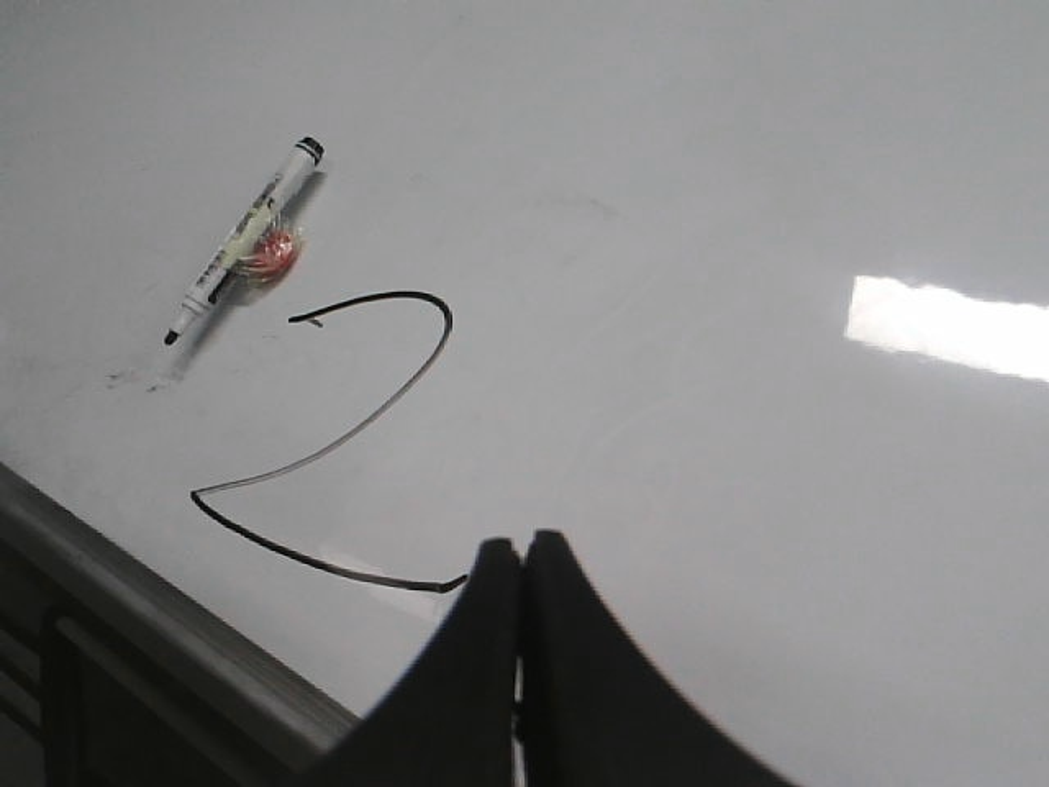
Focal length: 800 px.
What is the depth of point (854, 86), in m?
0.365
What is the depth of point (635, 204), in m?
0.380
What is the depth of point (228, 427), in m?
0.410
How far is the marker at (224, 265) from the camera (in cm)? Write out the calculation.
Physical size ~ 13.6 cm
Edge pixels: (166, 343), (316, 142)
Size in pixels = sqrt((316 - 166)**2 + (343 - 142)**2) = 251 px
Depth = focal length * physical size / size in pixels = 800 * 13.6 / 251 = 43.3 cm
